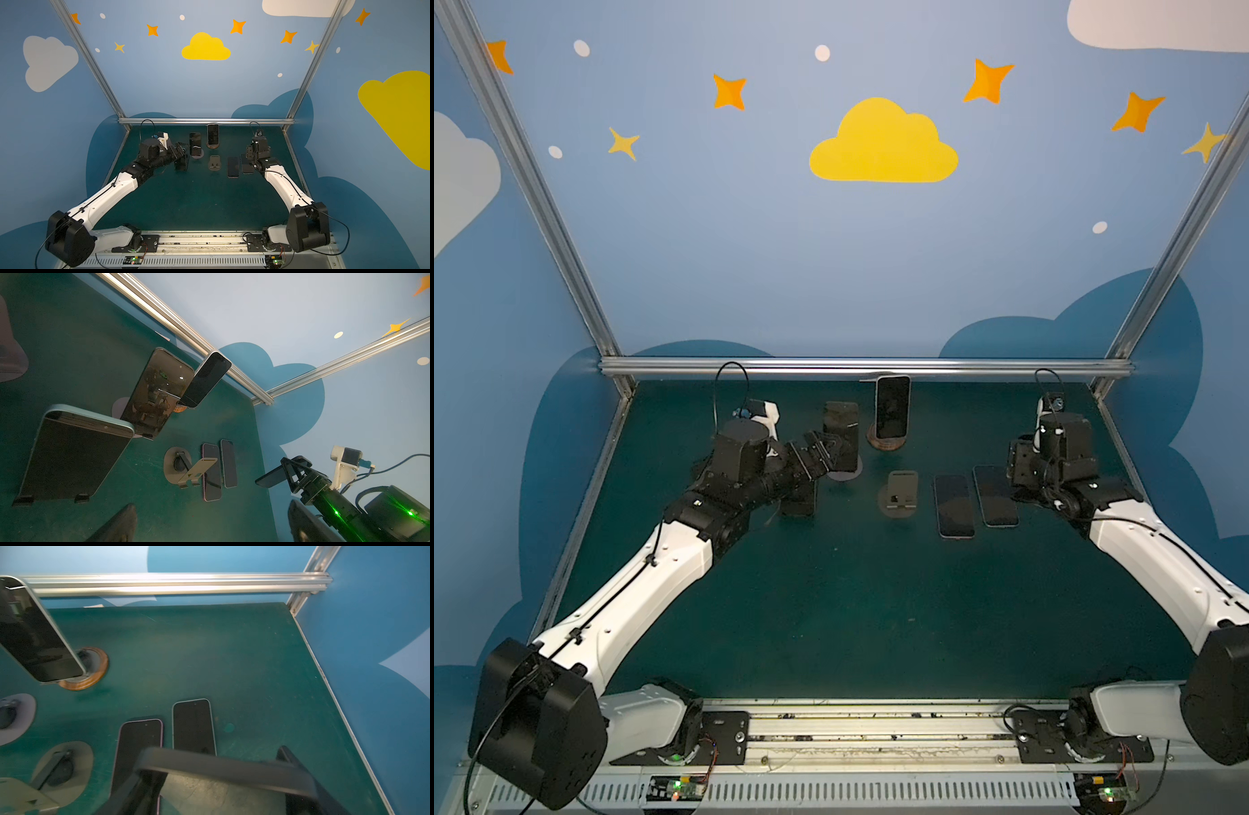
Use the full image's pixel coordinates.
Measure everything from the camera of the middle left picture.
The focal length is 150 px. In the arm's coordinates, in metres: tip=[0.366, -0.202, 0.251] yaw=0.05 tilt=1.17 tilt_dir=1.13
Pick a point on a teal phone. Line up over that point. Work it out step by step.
Teal phone: at (69, 457)
Where the gripper would land: (97, 508)
Error right in the picture: about -0.062 m
Error up in the picture: about 0.043 m
Picture right, in the arm's axes = (cos(yaw), sin(yaw)) = (cos(0.05), sin(0.05)) = (0.999, 0.050)
Picture up, in the arm's axes = (-sin(yaw), cos(yaw)) = (-0.050, 0.999)
Move = error right * picture right + error up * picture up = -0.062 * (0.999, 0.050) + 0.043 * (-0.050, 0.999) = (-0.064, 0.040) m
New position = tip + move = (0.366, -0.202) + (-0.064, 0.040) = (0.302, -0.162) m
Length of the move = sqrt((-0.064)^2 + 0.040^2) = 0.075 m
Lined up before the move (within 0.02 m)? 0.075 >= 0.02, so no
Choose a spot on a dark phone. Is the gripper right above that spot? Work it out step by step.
Dark phone: at (158, 394)
Where the gripper would land: (97, 508)
Error right in the picture: about 0.007 m
Error up in the picture: about 0.143 m
Picture right, in the arm's axes = (cos(yaw), sin(yaw)) = (cos(0.05), sin(0.05)) = (0.999, 0.050)
Picture up, in the arm's axes = (-sin(yaw), cos(yaw)) = (-0.050, 0.999)
Move = error right * picture right + error up * picture up = 0.007 * (0.999, 0.050) + 0.143 * (-0.050, 0.999) = (0.000, 0.143) m
New position = tip + move = (0.366, -0.202) + (0.000, 0.143) = (0.366, -0.059) m
Length of the move = sqrt(0.000^2 + 0.143^2) = 0.143 m
Lined up (within 0.02 m)? 0.143 >= 0.02, so no
